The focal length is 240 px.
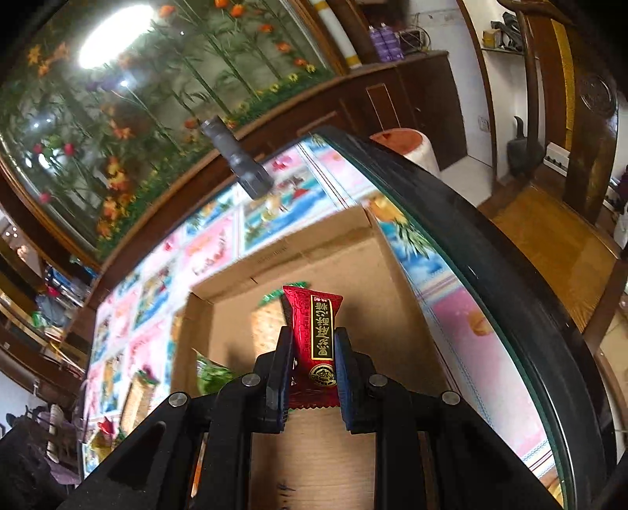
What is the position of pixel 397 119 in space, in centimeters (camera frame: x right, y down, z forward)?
(45.7, -80.0, 102.7)

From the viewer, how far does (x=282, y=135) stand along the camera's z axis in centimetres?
103.9

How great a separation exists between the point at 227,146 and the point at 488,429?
1.301ft

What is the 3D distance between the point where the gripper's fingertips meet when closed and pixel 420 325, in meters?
0.064

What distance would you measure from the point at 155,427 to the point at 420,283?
0.596 ft

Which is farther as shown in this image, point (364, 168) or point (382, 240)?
point (364, 168)

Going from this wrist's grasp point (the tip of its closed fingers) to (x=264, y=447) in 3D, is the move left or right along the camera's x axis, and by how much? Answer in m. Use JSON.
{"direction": "left", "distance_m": 0.035}

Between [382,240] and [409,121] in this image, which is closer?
[382,240]

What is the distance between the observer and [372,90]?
3.038 ft

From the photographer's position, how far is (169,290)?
14.09 inches

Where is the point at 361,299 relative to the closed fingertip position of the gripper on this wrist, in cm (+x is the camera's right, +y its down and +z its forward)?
(3.9, -1.4, 5.6)

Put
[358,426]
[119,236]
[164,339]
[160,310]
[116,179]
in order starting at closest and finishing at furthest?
[358,426], [164,339], [160,310], [116,179], [119,236]

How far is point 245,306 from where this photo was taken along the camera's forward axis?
9.55 inches

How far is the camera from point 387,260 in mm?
191

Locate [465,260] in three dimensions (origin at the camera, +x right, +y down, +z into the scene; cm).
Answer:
(12.1, -0.8, 16.0)

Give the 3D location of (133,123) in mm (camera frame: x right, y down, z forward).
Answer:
(-867, -721, 771)

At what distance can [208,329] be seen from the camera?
0.245 m

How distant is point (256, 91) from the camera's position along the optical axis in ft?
3.044

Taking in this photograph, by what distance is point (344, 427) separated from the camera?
0.133 metres

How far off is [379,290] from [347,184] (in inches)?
6.42

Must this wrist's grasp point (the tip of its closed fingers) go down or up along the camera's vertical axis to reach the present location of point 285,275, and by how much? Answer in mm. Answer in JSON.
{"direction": "up", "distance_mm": 32}

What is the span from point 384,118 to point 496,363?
1.298m

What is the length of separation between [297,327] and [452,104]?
153.5cm

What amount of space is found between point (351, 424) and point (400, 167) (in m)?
0.281

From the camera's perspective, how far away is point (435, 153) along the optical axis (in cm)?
115.8

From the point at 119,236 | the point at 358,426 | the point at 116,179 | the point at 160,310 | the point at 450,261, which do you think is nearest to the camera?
the point at 358,426

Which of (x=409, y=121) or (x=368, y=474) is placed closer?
(x=368, y=474)
